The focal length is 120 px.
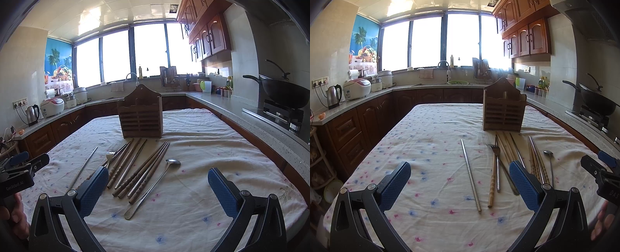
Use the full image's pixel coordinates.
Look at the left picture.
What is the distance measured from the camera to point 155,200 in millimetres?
180

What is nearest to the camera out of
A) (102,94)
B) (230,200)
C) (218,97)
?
(230,200)

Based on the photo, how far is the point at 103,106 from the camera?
1.513 metres

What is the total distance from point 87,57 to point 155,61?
1.487m

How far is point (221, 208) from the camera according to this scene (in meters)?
0.144

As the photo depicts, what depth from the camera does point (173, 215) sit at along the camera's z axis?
15.0 cm

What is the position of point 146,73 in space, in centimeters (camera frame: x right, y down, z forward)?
(-20.7, -106.7, 195.0)

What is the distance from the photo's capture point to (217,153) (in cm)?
29.2

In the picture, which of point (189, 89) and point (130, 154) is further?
point (189, 89)

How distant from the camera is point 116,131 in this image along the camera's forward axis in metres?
0.503

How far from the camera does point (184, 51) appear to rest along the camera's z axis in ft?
5.968

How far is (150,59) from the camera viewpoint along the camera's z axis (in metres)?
1.908

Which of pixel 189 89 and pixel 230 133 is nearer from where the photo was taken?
pixel 230 133

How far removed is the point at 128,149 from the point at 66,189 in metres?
0.220

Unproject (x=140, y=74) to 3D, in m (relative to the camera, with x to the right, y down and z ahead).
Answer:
(-0.300, -1.006, 1.851)

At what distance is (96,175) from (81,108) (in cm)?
173.1

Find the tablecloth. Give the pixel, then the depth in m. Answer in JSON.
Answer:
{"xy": [203, 140], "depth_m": 0.358}

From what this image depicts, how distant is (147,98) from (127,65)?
2.002 meters
